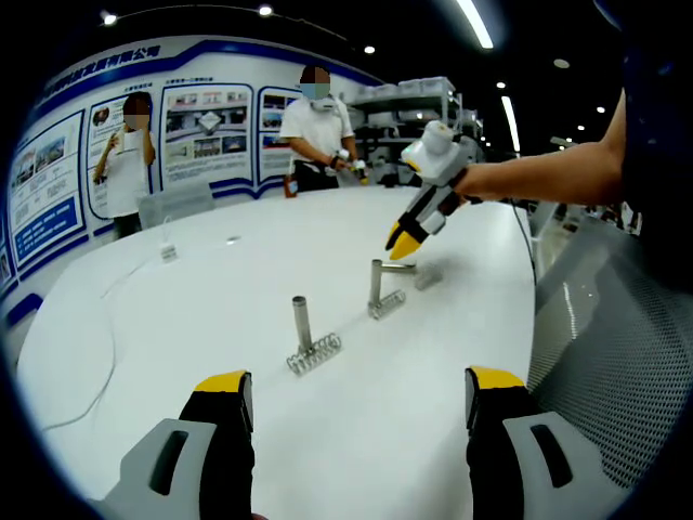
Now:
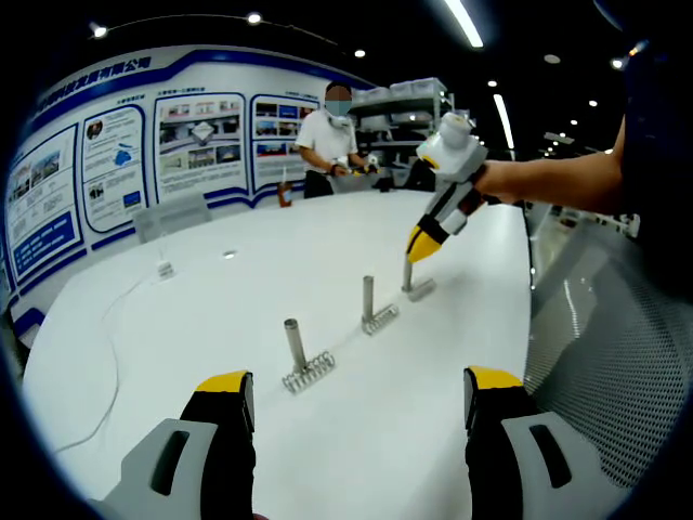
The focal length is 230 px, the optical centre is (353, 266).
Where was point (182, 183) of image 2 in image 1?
[187, 172]
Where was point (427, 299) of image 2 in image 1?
[433, 288]
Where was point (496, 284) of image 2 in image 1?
[500, 278]
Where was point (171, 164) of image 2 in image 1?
[177, 152]
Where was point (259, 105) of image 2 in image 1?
[267, 97]
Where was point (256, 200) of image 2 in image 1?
[260, 192]
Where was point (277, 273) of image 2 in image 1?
[282, 259]
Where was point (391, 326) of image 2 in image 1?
[397, 312]
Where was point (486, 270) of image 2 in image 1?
[490, 264]
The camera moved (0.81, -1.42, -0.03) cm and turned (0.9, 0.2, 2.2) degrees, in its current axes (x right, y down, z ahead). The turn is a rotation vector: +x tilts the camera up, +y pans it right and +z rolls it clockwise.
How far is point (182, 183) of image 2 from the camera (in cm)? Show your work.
Match in image 1: (187, 172)
Lens distortion: too large to triangulate
Estimated depth ≈ 153.4 cm
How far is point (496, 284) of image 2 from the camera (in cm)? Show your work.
Match in image 1: (500, 278)
Lens distortion: too large to triangulate
Estimated depth ≈ 34.0 cm
